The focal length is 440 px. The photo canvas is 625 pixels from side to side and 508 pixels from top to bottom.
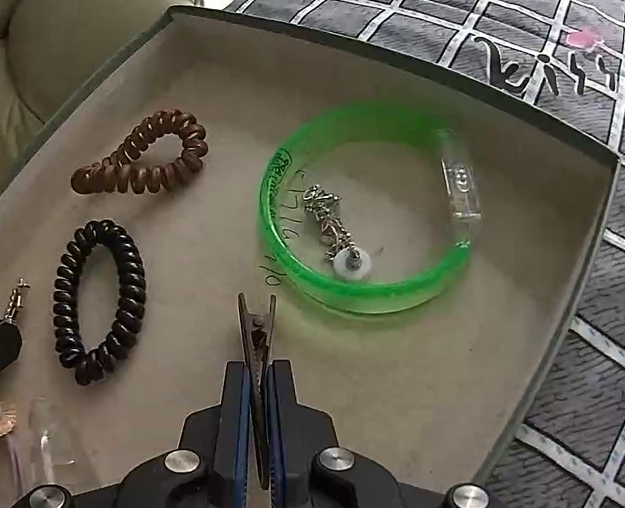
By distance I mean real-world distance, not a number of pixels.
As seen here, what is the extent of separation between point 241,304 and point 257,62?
0.108m

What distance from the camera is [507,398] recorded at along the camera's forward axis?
0.118 meters

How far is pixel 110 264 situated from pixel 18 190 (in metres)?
0.064

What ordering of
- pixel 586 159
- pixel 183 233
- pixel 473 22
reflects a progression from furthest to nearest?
pixel 473 22, pixel 183 233, pixel 586 159

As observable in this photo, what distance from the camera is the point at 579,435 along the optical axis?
110mm

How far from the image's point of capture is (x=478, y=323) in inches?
5.09

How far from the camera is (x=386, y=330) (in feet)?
0.438

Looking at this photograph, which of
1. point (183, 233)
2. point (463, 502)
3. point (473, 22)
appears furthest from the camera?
point (473, 22)

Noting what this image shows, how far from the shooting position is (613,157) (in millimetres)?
110

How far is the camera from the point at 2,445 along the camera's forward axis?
0.132m

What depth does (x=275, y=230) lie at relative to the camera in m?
0.140

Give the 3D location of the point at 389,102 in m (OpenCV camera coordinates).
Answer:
(0.030, -0.056, 0.154)

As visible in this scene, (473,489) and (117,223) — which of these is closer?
(473,489)

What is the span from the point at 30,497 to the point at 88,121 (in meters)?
0.174

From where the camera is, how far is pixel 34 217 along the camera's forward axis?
0.175 m

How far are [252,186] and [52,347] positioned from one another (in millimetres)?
103

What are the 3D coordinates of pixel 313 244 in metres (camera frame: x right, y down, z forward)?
(0.000, -0.003, 0.150)

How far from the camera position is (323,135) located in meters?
0.160

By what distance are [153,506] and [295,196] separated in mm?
118

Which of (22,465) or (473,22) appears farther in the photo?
(473,22)

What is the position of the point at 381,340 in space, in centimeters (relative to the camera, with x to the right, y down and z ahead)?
(2.2, 2.7, 13.2)

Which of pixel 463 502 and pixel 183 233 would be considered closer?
pixel 463 502

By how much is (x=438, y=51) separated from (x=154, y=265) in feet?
0.528
